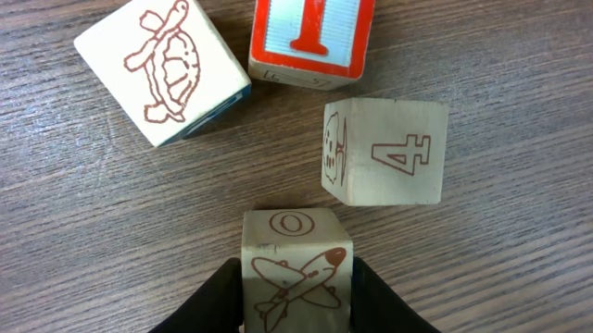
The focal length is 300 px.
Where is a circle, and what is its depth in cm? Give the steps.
Location: (291, 223)
Edges: (270, 223), (314, 223)
Size in pixels = 314 − 270 = 44 px
Physical size ≈ 1.4 cm
Depth = focal length × physical size ÷ size in pixels = 300 × 1.4 ÷ 44 = 9.5 cm
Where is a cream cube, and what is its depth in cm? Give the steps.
Location: (384, 133)
Edges: (381, 204), (387, 99)
Size in pixels = √((387 − 381)² + (204 − 99)²) = 105 px
Physical size ≈ 2.9 cm
Depth = focal length × physical size ÷ size in pixels = 300 × 2.9 ÷ 105 = 8.3 cm
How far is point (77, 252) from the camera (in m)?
0.103
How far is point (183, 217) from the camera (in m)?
0.107
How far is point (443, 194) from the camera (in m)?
0.124
